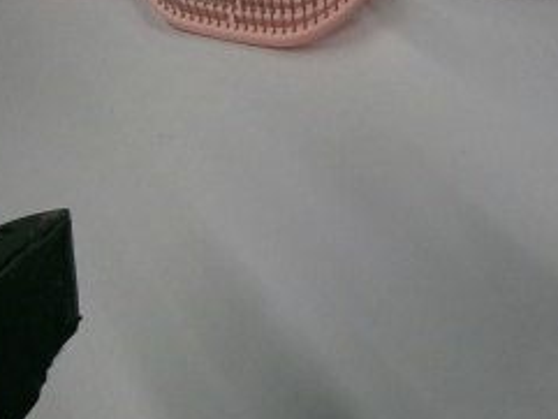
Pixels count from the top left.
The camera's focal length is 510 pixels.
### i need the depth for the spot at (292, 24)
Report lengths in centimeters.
22.0 centimeters

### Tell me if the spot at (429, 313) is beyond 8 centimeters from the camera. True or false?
true

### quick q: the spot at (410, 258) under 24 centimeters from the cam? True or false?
true

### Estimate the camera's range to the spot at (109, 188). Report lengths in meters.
0.193 meters

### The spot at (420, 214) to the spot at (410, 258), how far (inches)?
0.7 inches

